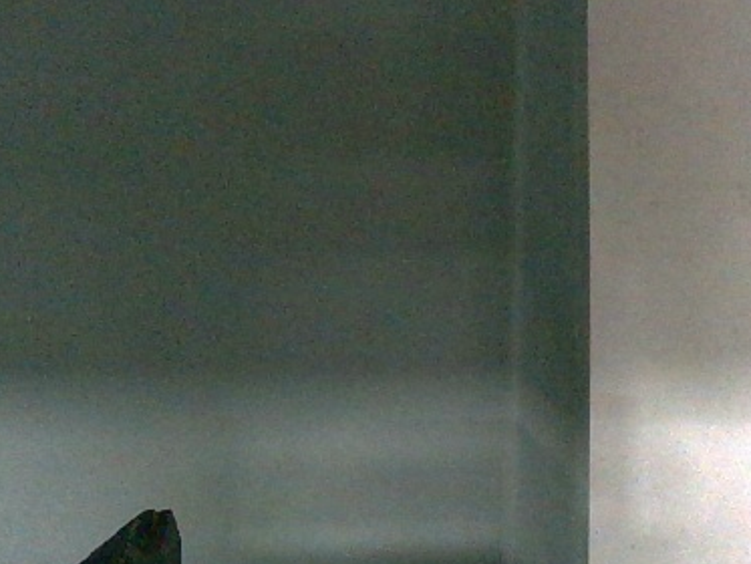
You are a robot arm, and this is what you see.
The correct sideways move for the gripper to line up with the tray seen at (170, 156) is to the left.
The vertical direction in the image that takes the gripper away from the tray seen at (170, 156) is down.
